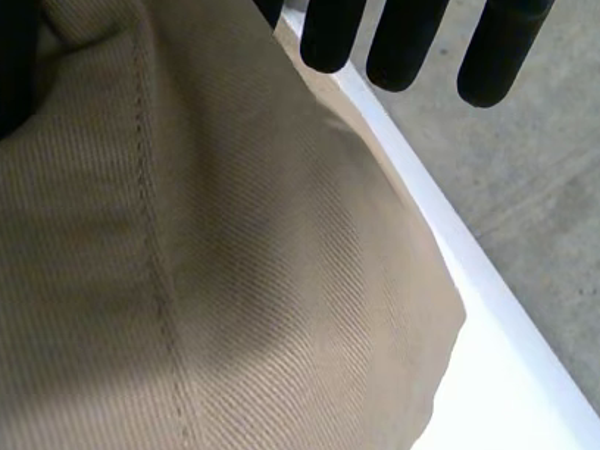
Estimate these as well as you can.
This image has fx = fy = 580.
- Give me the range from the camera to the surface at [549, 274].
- 61.8 cm
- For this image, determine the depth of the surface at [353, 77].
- 73.3 cm
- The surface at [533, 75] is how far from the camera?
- 65.7 cm
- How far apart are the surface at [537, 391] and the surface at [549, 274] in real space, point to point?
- 21.9 cm
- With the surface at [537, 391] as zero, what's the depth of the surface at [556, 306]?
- 18.1 cm
